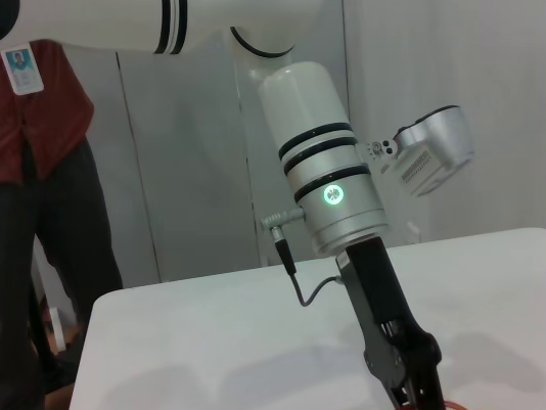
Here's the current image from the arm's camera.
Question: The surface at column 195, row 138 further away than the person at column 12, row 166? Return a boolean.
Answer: true

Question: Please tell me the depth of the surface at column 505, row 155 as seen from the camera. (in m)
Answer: Somewhere near 1.04 m.

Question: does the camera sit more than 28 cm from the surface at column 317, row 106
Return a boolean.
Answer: true

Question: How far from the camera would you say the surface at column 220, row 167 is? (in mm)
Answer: The surface at column 220, row 167 sits about 2057 mm away.

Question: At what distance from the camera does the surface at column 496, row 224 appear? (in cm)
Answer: Its depth is about 110 cm.

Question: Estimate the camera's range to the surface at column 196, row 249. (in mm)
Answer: Depth: 2154 mm.

